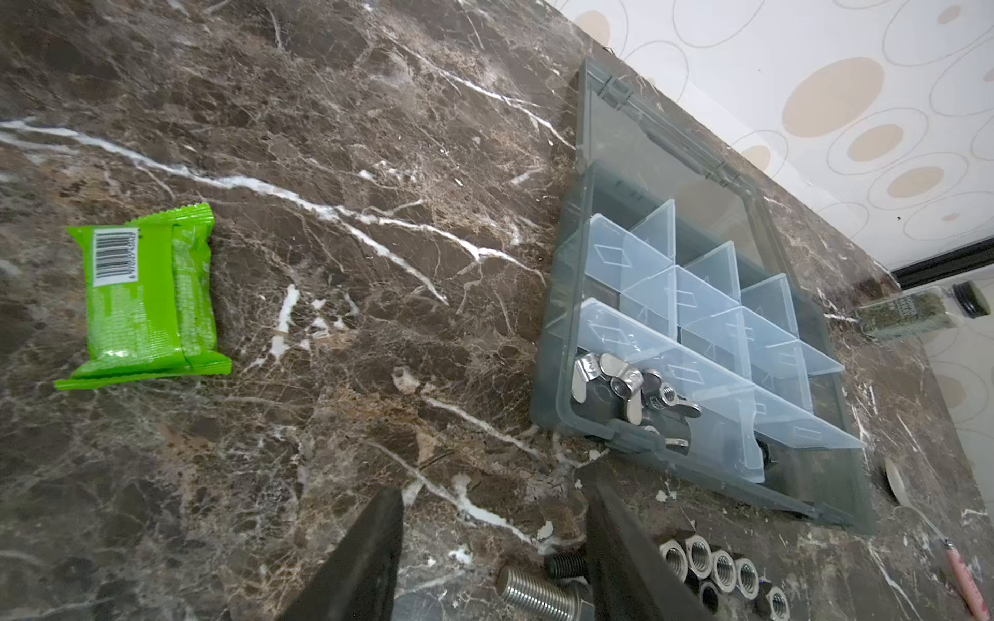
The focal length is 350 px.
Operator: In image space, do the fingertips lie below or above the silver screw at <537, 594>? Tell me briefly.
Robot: In the camera image, the fingertips are above the silver screw at <537, 594>.
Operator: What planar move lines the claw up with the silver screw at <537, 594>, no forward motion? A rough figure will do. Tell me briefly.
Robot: 24 millimeters to the right and 119 millimeters down.
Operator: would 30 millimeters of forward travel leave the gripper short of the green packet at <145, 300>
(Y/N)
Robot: Y
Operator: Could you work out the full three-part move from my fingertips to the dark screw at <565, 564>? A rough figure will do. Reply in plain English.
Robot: Should be 42 millimeters to the right, 122 millimeters down and 54 millimeters forward.
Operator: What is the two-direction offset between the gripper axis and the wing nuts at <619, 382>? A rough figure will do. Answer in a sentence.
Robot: To line the gripper up with the wing nuts at <619, 382> in its own frame, it should move 95 millimeters to the right and 72 millimeters down.
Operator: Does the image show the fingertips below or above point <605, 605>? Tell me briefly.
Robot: In the image, the fingertips are above point <605, 605>.
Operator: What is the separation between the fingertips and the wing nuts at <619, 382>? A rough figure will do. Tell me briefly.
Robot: Roughly 187 millimeters.
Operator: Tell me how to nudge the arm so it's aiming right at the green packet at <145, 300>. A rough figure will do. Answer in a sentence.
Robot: Move 146 millimeters to the left and 25 millimeters up.
